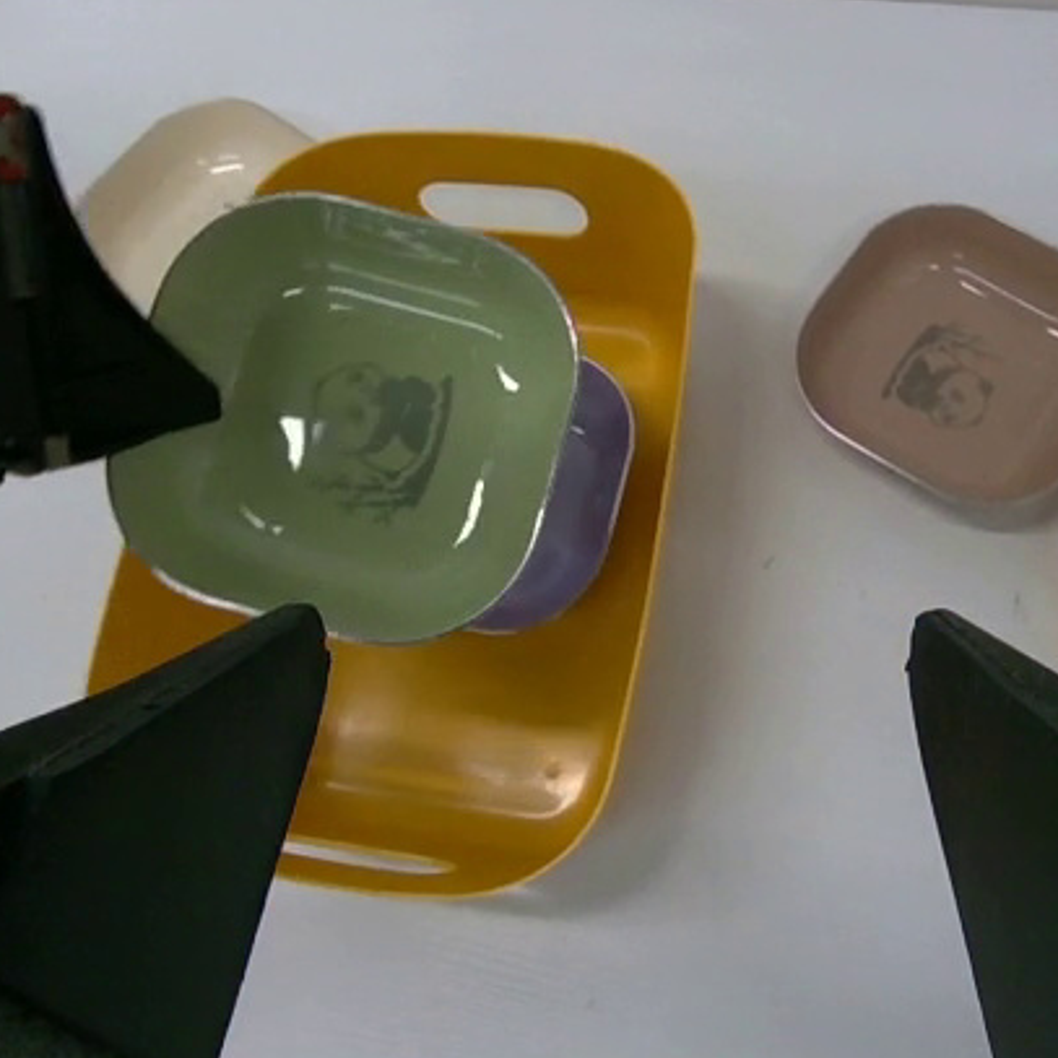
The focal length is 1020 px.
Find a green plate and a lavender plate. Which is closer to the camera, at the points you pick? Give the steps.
Green plate: pixel (388, 352), depth ≈ 36.9 cm
Lavender plate: pixel (567, 557), depth ≈ 43.6 cm
Depths: 36.9 < 43.6
Answer: green plate
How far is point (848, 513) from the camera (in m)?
0.495
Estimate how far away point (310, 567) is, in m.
0.355
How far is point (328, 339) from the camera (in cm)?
36.8
